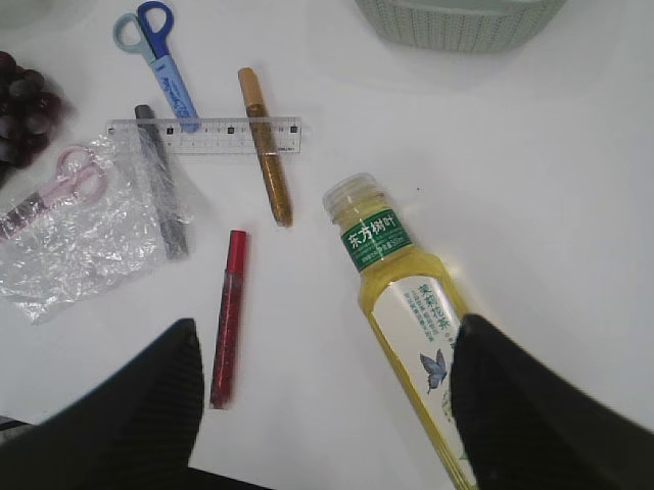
Operator: I'd like the distance from the camera to the surface at (232, 41).
Robot: Approx. 16.3 inches
Operator: Let me know the depth of the surface at (49, 149).
Robot: Approx. 17.0 inches
Operator: How far into the scene is the surface at (545, 281), counting from the camera?
Robot: Approx. 13.5 inches
Operator: Checking: how far is the surface at (539, 375) from my camera right now?
Robot: Approx. 3.5 inches
Operator: Along the viewing direction, how far away is the surface at (63, 238)?
Robot: Approx. 16.5 inches
Operator: Report the depth value at the surface at (354, 167).
Robot: Approx. 14.9 inches
Operator: What's the z-distance of the surface at (96, 142) from the camera?
Robot: Approx. 16.7 inches
